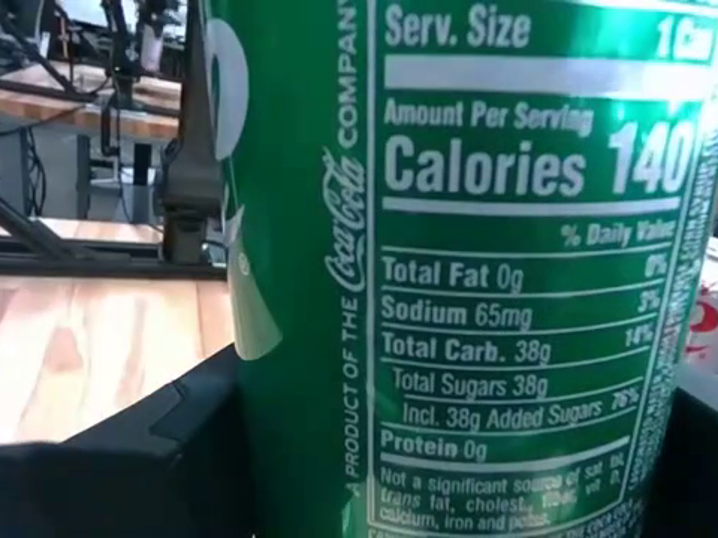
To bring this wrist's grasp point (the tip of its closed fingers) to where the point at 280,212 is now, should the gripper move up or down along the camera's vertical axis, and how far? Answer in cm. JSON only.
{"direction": "up", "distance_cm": 2.4}

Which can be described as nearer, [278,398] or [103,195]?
[278,398]

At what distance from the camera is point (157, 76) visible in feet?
5.110

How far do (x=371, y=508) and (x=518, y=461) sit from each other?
0.064 feet

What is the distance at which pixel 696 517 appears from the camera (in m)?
0.066

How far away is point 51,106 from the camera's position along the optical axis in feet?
4.546

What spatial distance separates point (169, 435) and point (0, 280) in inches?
25.61

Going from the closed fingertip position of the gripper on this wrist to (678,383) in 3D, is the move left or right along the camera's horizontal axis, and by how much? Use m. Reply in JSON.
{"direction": "right", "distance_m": 0.029}

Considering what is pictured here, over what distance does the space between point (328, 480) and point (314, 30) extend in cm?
5.4

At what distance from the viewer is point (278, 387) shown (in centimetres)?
6.5

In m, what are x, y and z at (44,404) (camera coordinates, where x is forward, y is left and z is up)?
(0.425, 0.260, -0.112)

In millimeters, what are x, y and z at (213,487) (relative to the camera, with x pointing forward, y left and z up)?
(71, 21, -31)

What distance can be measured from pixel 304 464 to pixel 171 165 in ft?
1.866

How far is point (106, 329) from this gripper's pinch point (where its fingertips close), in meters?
0.516

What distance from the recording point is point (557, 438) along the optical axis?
0.057 metres

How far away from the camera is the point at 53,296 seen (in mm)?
575

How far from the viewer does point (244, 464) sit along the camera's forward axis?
8.0cm

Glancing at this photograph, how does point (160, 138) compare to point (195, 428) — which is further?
point (160, 138)

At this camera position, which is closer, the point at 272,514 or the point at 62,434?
the point at 272,514

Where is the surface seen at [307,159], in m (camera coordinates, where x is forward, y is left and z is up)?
(0.054, 0.006, 0.012)

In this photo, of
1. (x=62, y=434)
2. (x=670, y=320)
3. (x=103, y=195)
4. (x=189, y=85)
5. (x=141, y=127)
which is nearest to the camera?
(x=670, y=320)

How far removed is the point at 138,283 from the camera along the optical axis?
637 mm

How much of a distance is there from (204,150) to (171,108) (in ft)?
3.357

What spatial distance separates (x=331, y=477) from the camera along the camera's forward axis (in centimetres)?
6.3

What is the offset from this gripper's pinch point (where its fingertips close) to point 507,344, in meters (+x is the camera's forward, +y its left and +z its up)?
(-0.055, 0.003, 0.009)

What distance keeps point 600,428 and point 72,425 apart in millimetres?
449

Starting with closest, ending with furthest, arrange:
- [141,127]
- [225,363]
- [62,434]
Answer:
[225,363], [62,434], [141,127]
